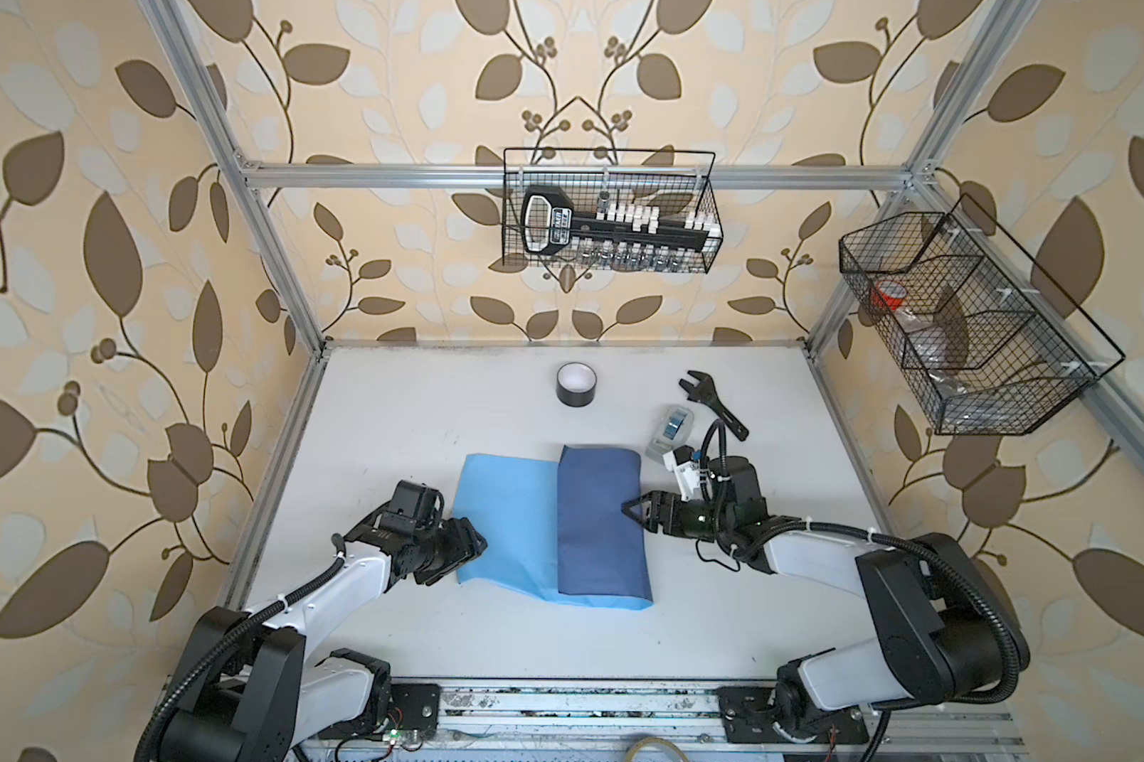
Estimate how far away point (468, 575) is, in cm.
85.5
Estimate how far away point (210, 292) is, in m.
0.890
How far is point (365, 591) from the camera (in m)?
0.578
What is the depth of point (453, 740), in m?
0.733
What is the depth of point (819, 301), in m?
1.166
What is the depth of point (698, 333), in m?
1.234
